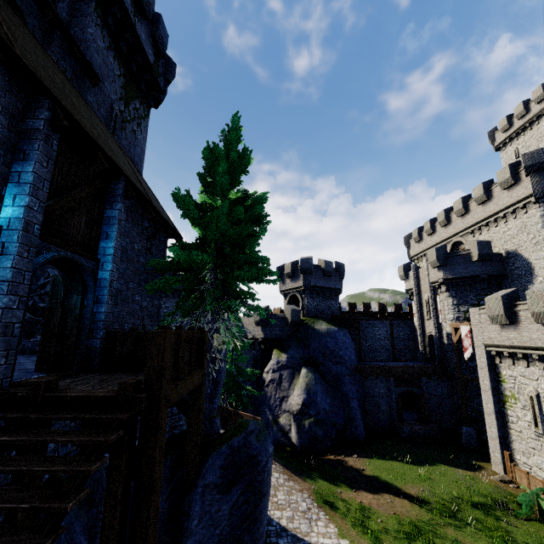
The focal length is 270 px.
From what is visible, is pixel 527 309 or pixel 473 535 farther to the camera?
pixel 527 309

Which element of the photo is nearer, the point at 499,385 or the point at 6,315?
the point at 6,315

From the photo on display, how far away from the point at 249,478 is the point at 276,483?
10190 millimetres

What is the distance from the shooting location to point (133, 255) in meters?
10.3

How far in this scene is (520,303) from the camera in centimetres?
1645

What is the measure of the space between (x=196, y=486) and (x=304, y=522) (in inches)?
388

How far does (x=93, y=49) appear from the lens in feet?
40.8

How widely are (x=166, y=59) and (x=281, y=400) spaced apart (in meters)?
28.2

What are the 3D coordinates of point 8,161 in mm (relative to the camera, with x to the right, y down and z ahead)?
(-5131, -2163, 5305)

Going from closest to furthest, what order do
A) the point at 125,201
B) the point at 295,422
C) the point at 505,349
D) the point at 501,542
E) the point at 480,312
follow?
the point at 125,201
the point at 501,542
the point at 505,349
the point at 480,312
the point at 295,422

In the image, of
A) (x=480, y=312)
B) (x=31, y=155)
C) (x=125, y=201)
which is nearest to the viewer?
(x=31, y=155)

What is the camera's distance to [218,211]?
32.7 feet

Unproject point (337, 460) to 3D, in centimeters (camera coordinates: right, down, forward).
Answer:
(471, 1363, 1969)

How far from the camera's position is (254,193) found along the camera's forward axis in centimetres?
1335

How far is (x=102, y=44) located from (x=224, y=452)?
18153 mm

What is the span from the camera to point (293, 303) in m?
34.5

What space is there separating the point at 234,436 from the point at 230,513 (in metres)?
1.75

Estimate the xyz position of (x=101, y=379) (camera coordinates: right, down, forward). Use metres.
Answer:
(-3.91, 2.46, 6.23)

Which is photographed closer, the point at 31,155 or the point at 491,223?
the point at 31,155

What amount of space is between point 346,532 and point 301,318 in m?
19.3

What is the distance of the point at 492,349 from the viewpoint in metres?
18.5

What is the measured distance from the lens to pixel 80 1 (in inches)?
504

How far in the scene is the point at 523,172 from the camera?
23016 millimetres
